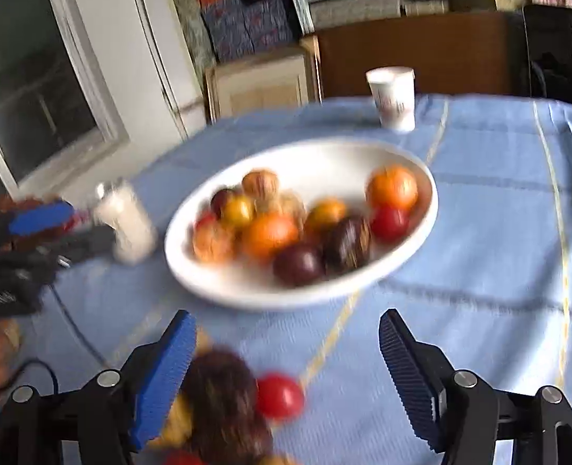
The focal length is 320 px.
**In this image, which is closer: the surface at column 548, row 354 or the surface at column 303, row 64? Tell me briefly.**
The surface at column 548, row 354, it seems.

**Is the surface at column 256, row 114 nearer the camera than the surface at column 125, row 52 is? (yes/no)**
Yes.

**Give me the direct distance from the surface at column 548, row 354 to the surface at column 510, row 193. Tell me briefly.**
About 18.6 cm.

